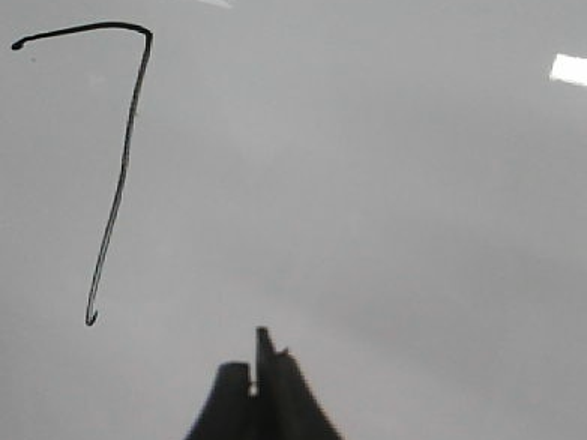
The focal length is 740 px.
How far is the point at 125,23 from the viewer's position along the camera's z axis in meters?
0.390

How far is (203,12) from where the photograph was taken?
37.2 centimetres

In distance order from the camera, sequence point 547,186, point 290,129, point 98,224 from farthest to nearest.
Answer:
1. point 98,224
2. point 290,129
3. point 547,186

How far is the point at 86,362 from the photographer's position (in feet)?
1.428

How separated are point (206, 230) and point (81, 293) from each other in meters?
0.096

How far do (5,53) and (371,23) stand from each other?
0.729 ft

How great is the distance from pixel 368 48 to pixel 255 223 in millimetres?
103

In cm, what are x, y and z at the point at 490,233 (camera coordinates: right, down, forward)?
(8.6, 0.6, 33.3)

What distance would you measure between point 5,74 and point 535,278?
312 millimetres

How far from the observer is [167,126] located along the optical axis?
39.1 cm

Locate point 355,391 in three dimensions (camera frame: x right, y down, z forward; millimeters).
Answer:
(30, 85, 370)

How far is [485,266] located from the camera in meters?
0.336

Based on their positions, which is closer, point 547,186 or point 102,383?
point 547,186

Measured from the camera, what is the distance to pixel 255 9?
0.361 meters

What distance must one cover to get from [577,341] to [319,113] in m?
0.152

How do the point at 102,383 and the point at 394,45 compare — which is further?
the point at 102,383

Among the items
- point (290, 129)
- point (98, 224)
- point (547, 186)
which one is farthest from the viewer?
point (98, 224)

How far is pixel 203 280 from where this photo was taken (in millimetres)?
395

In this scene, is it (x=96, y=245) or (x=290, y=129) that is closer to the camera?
(x=290, y=129)

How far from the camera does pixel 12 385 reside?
461 mm

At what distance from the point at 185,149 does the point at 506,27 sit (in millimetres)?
168

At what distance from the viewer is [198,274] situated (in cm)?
39.6

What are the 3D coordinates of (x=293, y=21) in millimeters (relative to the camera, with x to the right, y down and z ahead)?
(0, -95, 354)
